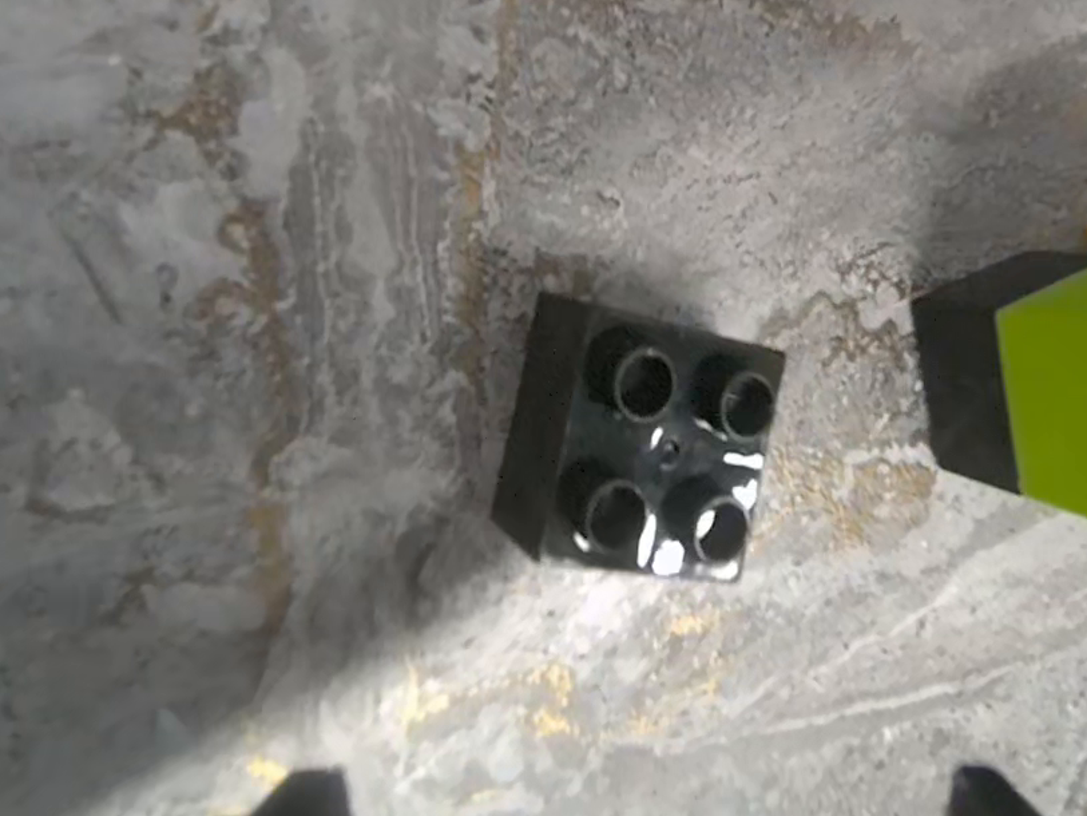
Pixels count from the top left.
Does the black lego brick at (629,483) measure less than 5.2cm from side to side? Answer yes or no.
Yes

Tell me the distance from the camera to the black lego brick at (629,483).
11.3cm

